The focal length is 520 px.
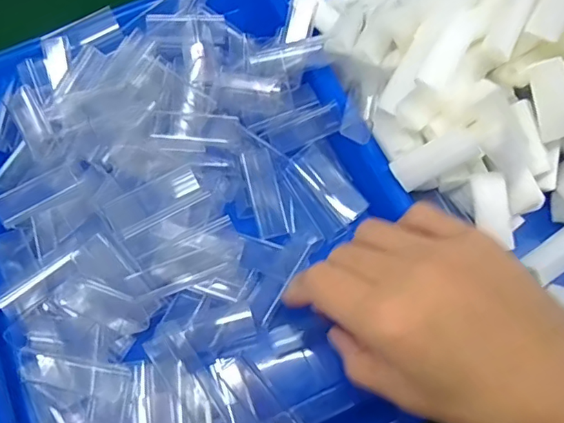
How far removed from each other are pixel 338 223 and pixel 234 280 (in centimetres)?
7.3

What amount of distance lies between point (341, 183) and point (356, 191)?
1.1cm

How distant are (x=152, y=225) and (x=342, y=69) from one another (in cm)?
17.0

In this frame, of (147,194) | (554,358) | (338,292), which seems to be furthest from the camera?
(147,194)

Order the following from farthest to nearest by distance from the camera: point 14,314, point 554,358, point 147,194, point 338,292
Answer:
1. point 147,194
2. point 14,314
3. point 338,292
4. point 554,358

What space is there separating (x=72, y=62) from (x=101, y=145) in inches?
2.42

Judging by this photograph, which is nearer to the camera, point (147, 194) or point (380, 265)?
point (380, 265)

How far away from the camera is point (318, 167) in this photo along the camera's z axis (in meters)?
0.333

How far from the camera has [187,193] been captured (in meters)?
0.322

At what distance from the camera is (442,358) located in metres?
0.211

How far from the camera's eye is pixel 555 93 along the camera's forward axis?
0.314 metres

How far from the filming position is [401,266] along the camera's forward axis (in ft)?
0.774

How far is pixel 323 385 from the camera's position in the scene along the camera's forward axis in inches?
11.49

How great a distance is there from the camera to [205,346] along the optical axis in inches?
11.23

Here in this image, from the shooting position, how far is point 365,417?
0.280 metres

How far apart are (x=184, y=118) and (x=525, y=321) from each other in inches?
8.67

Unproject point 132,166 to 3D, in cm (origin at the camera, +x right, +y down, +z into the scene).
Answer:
(-9.7, -2.9, 32.4)

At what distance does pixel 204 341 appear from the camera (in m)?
0.287

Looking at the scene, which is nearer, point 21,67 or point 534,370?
point 534,370

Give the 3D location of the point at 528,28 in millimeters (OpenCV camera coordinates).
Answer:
(137, -102, 301)

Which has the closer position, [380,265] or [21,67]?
[380,265]

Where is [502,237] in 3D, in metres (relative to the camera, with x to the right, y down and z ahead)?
(0.125, 0.015, 0.304)

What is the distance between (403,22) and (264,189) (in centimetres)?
13.4
